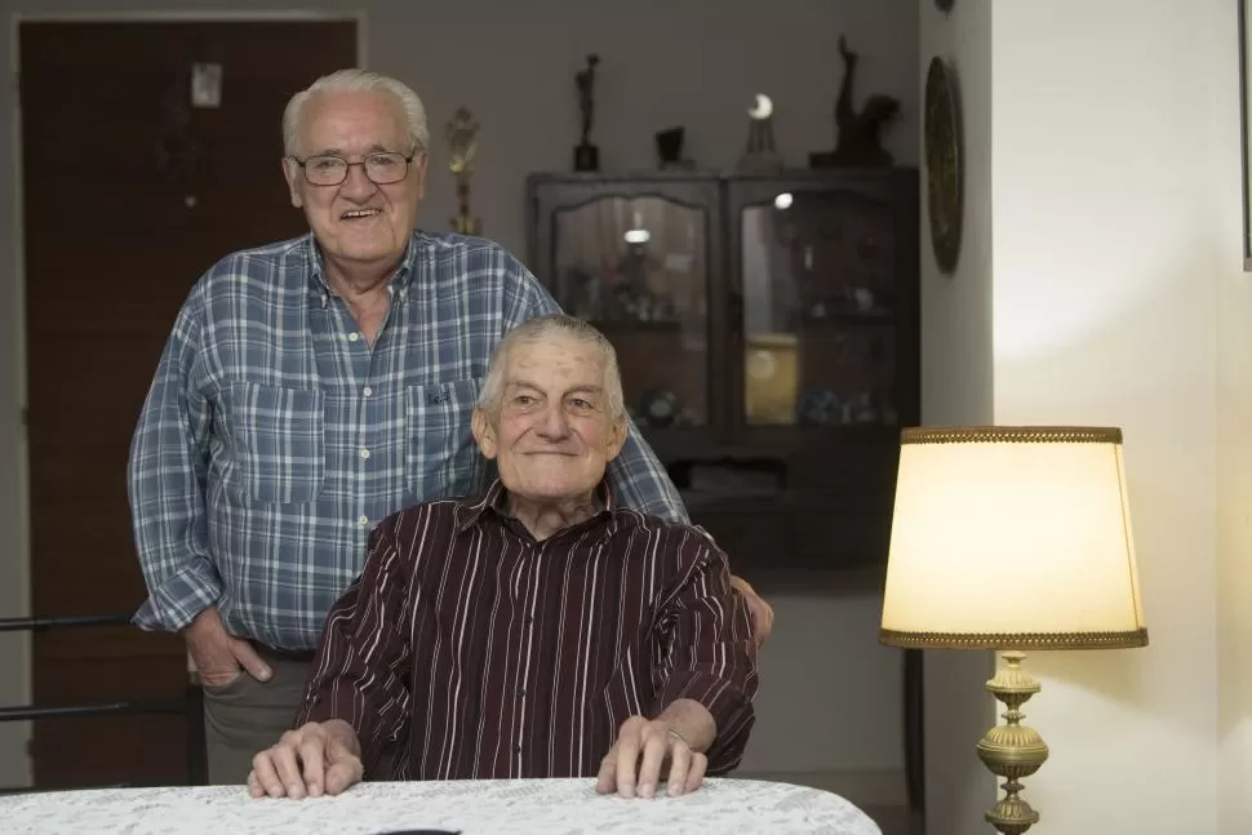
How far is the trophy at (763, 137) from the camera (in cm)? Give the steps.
Endpoints: (760, 92), (760, 172)
True size ≈ 24.7 cm
Size in pixels = 172 - 92 = 80 px
Focal length ≈ 1650 px
Depth = focal length * true size / size in pixels = 1650 * 24.7 / 80 = 509.4 cm
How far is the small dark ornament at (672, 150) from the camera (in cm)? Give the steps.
Endpoints: (670, 127), (677, 169)
True size ≈ 12.9 cm
Size in pixels = sqrt((677 - 670)^2 + (169 - 127)^2) = 43 px
Depth = focal length * true size / size in pixels = 1650 * 12.9 / 43 = 495.0 cm
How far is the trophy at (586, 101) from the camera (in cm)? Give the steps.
Endpoints: (586, 56), (586, 172)
True size ≈ 36.2 cm
Size in pixels = 172 - 56 = 116 px
Depth = focal length * true size / size in pixels = 1650 * 36.2 / 116 = 514.9 cm
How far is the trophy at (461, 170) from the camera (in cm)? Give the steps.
Endpoints: (462, 106), (462, 234)
True size ≈ 39.8 cm
Size in pixels = 234 - 106 = 128 px
Depth = focal length * true size / size in pixels = 1650 * 39.8 / 128 = 513.0 cm
